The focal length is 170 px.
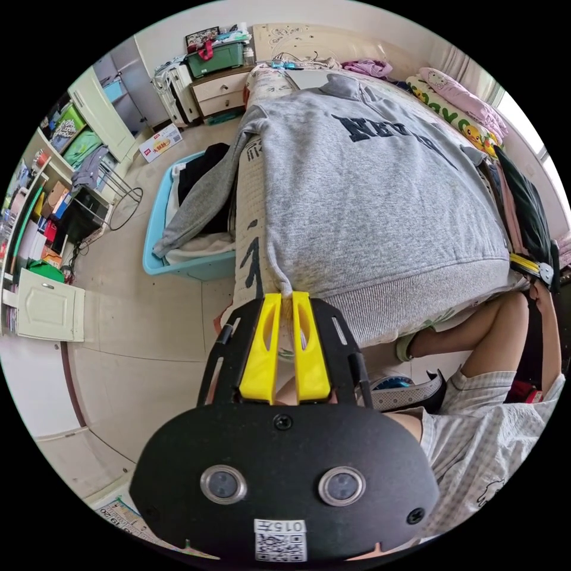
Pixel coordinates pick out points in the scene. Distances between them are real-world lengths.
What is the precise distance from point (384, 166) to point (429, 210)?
9.8 centimetres

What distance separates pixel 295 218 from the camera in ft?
0.555

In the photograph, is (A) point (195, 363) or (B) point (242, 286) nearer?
(B) point (242, 286)

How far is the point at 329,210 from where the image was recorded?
17.4 centimetres

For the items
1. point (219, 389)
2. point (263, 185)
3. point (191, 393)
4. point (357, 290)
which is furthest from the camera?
point (191, 393)

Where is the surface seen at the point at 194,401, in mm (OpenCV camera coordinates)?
(-452, 527, 608)

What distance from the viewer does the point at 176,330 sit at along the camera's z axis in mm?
663

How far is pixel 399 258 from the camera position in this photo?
0.516 ft

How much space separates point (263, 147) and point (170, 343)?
0.847 metres

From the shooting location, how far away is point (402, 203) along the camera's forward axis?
17.4 centimetres

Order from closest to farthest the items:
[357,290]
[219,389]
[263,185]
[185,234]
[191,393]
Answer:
[219,389] → [357,290] → [263,185] → [185,234] → [191,393]

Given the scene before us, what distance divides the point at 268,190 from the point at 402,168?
22.8 cm

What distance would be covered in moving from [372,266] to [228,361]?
0.508 ft

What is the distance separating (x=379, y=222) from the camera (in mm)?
168

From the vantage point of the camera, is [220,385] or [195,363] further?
[195,363]

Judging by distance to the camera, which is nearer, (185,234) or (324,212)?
(324,212)

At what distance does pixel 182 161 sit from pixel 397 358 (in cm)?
133.2

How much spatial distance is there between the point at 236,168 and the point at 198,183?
210 mm

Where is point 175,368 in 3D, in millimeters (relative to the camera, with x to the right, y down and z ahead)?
(-546, 373, 637)

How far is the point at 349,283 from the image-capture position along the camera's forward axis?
0.157 meters

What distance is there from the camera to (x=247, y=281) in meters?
0.197

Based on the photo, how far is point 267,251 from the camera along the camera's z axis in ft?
0.552

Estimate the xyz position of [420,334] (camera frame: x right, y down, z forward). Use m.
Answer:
(0.557, 0.187, 0.564)
